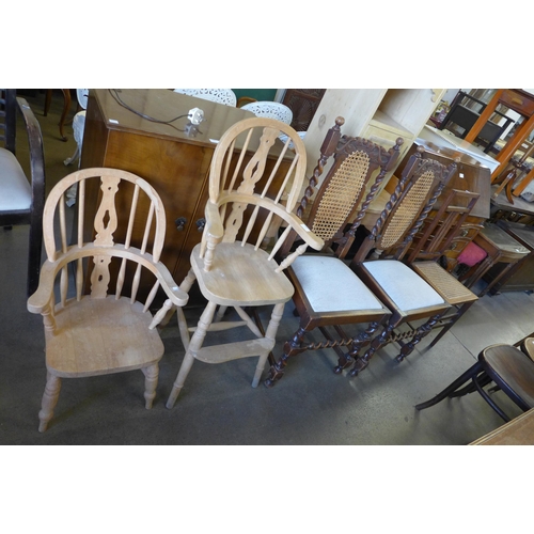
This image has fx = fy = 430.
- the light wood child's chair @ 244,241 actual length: 0.95 metres
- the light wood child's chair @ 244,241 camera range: 1.46 metres
